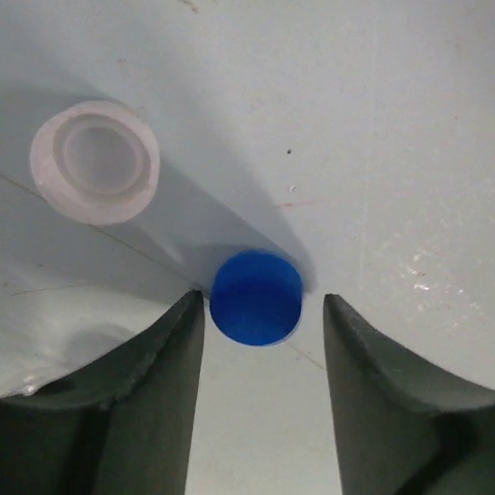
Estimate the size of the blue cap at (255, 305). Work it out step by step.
True size ≈ 2.9 cm
Edge pixels: (250, 344), (262, 252)
Size in the image = sqrt((262 - 250)^2 + (344 - 252)^2) = 93 px
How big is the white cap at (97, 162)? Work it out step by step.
True size ≈ 3.2 cm
Edge pixels: (30, 162), (159, 162)
Size in the image = 159 - 30 = 129 px
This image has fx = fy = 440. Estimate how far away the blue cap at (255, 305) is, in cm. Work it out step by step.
Distance = focal length * true size / size in the image = 440 * 2.9 / 93 = 13.7 cm
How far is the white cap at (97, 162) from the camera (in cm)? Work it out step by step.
Distance = focal length * true size / size in the image = 440 * 3.2 / 129 = 10.9 cm
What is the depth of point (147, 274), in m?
0.144
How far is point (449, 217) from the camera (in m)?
0.148
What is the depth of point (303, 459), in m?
0.203
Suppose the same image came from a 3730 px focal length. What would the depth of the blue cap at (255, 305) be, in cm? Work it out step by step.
Distance = focal length * true size / size in the image = 3730 * 2.9 / 93 = 116.3 cm
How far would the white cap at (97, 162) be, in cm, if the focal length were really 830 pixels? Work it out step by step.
Distance = focal length * true size / size in the image = 830 * 3.2 / 129 = 20.6 cm
